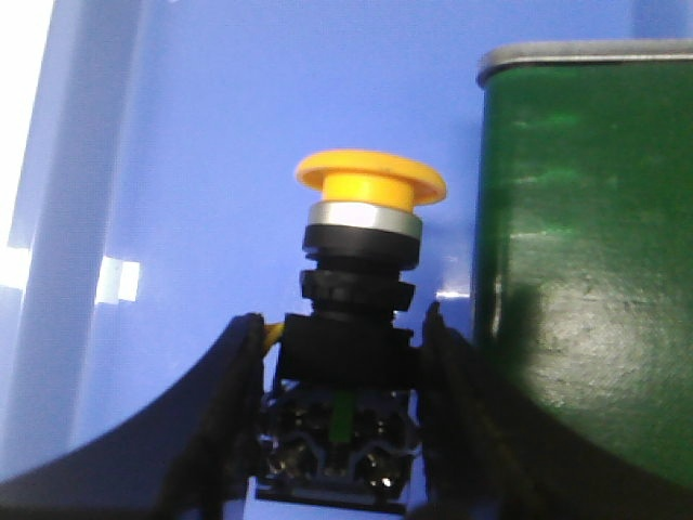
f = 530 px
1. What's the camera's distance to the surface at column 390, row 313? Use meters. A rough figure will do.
It's 0.13 meters away.
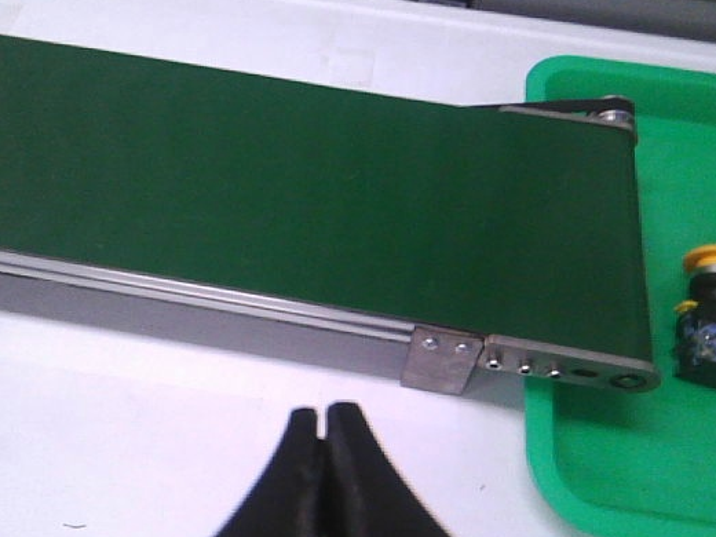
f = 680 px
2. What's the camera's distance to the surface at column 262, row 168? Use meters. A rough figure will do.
It's 0.36 meters away.
